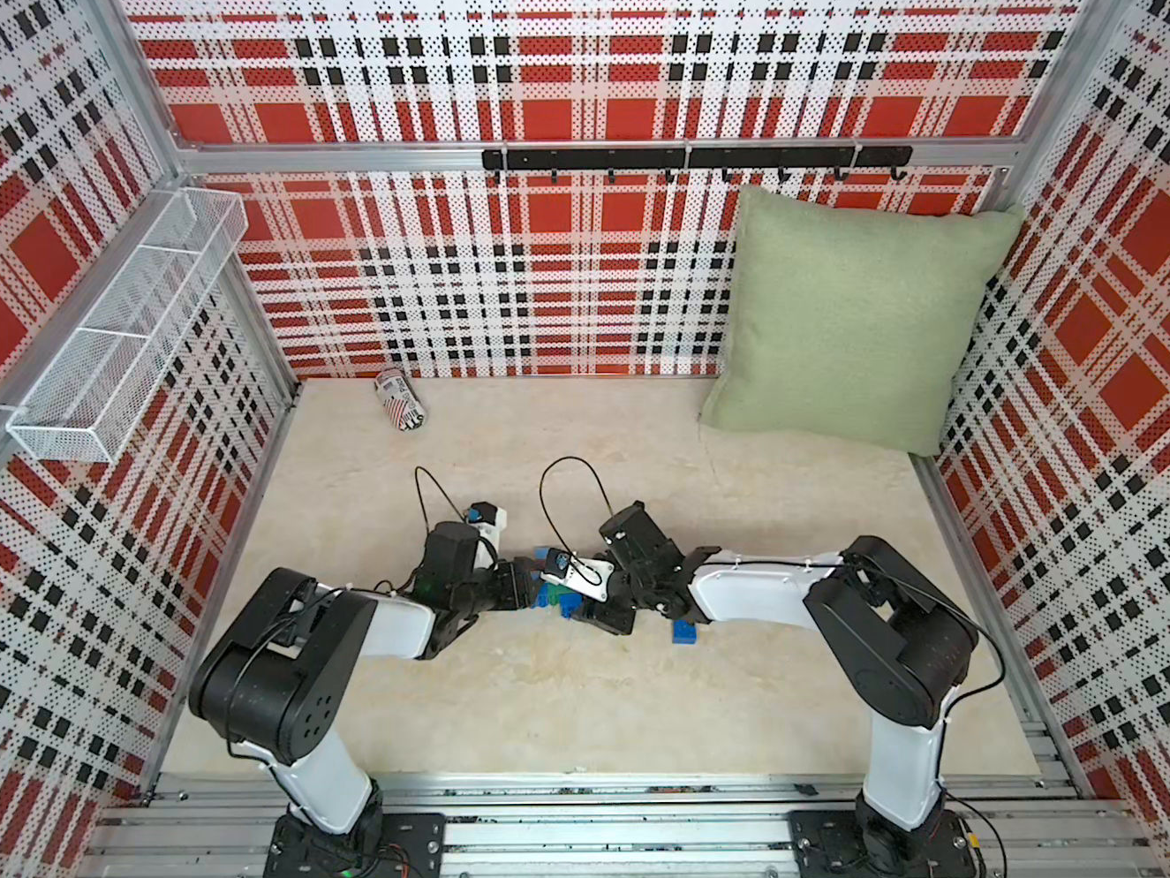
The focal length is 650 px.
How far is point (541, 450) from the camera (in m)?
1.137
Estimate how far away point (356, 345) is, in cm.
122.0
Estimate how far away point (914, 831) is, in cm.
62.8
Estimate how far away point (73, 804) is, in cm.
73.1
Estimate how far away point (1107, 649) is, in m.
0.804
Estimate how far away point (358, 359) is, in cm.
124.9
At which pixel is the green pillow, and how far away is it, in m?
(832, 304), 0.986 m
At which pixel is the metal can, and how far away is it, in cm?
(405, 410), 115.7 cm
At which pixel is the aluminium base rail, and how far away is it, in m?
(529, 867), 0.742 m
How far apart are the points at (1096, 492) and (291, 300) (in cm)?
122.8
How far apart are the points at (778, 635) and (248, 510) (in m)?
0.892
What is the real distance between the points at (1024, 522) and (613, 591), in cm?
62.6
